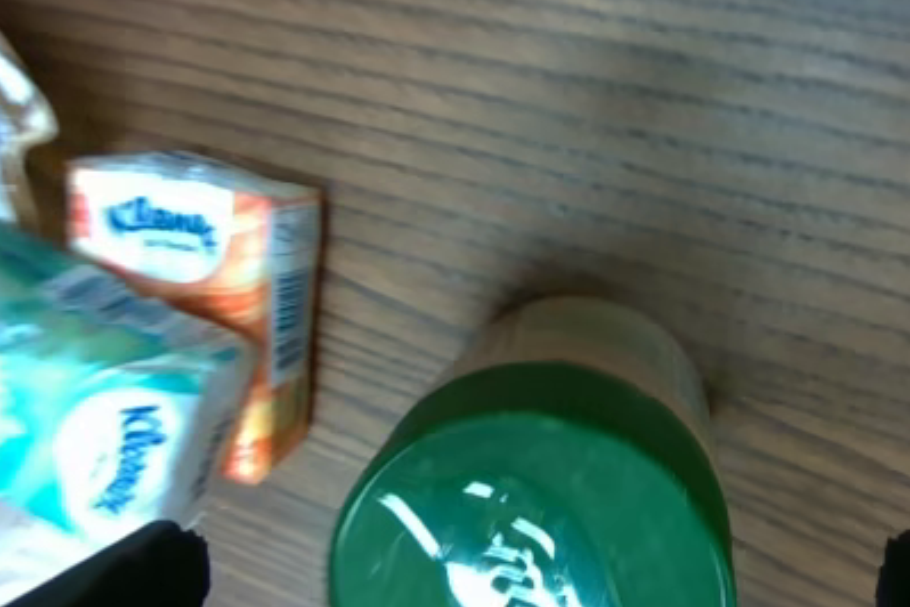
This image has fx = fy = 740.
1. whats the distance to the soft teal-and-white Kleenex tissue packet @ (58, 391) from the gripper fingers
~11.5 cm.
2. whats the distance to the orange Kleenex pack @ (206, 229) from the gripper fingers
~12.4 cm.
